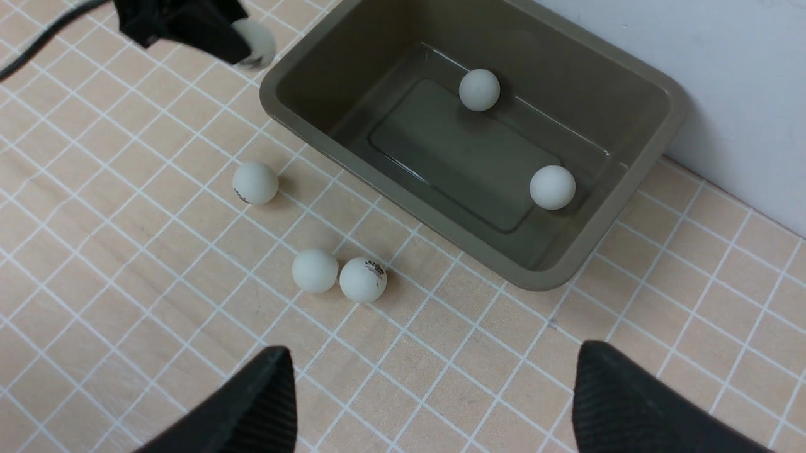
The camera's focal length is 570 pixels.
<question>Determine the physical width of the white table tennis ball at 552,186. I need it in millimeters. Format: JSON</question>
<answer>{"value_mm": 40}</answer>
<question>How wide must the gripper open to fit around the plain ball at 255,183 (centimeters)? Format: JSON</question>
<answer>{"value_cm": 4.0}</answer>
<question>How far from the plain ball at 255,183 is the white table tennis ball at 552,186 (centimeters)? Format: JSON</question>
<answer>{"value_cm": 26.5}</answer>
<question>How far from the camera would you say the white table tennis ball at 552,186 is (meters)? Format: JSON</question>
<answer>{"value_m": 0.511}</answer>
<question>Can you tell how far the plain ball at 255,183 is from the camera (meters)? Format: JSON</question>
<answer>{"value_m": 0.512}</answer>
